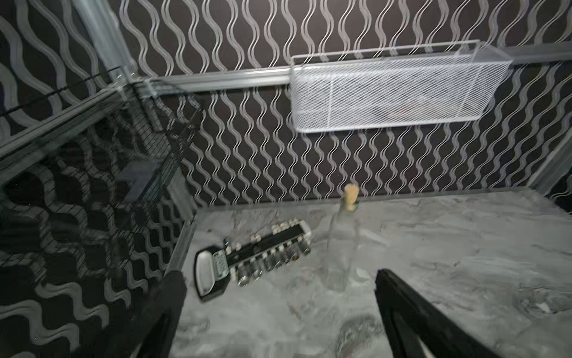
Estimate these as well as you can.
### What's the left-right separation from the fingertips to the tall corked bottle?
right by 111 mm

